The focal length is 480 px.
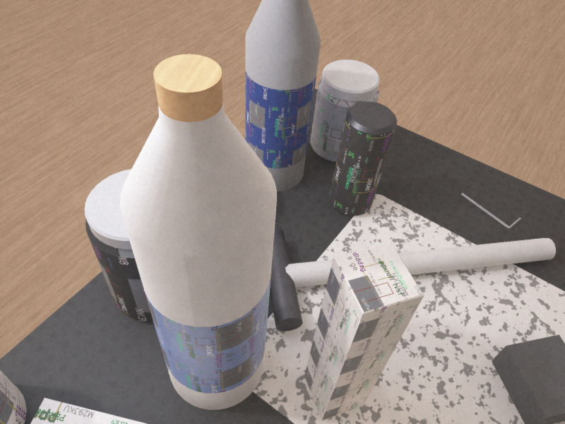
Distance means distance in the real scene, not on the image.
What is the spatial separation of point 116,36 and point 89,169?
0.98 m

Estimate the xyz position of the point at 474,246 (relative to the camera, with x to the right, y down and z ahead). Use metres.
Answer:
(0.213, 0.038, 0.528)

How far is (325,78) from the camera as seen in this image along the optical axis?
22.24 inches

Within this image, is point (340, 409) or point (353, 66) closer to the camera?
point (340, 409)

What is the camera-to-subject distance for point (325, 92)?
0.57m

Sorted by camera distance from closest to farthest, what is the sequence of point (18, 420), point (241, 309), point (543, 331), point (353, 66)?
point (241, 309)
point (18, 420)
point (543, 331)
point (353, 66)

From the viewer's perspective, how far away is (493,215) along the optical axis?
589mm

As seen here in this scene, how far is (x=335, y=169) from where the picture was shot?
1.796ft

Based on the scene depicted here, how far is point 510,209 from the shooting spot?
1.973ft

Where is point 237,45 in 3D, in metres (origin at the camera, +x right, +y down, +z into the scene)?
(-0.233, -0.863, 2.477)

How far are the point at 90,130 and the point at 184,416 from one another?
1.79m

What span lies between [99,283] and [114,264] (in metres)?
0.12

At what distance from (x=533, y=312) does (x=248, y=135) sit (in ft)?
1.20

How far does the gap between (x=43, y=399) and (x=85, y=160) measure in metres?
1.59

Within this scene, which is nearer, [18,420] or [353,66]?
[18,420]

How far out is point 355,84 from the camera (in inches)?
22.04

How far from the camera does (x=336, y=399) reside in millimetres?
386

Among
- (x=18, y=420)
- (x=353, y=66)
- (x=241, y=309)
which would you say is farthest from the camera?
(x=353, y=66)

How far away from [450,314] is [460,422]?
0.360 ft

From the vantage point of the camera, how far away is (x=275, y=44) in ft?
1.48

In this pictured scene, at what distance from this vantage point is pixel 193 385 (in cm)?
38.1

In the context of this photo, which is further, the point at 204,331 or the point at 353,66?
the point at 353,66

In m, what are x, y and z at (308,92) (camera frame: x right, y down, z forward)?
(0.027, -0.125, 0.502)
